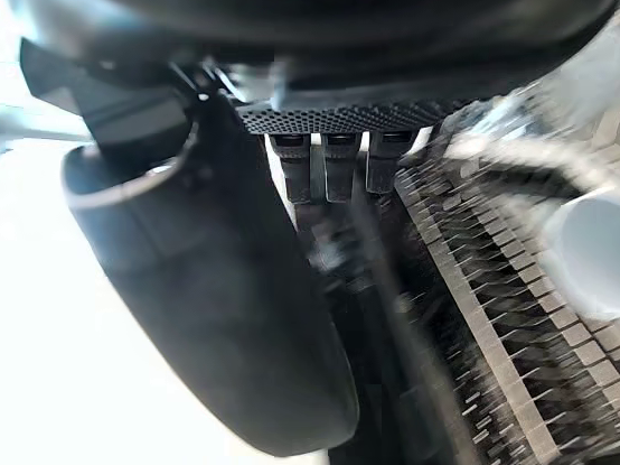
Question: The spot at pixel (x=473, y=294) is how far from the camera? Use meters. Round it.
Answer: 0.40 meters.

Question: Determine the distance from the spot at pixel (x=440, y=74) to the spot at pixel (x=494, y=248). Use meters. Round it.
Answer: 0.46 meters.

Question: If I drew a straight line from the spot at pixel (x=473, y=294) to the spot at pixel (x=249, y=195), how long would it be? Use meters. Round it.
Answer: 0.41 meters.

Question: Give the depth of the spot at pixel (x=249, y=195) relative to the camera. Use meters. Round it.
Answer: 0.05 meters.

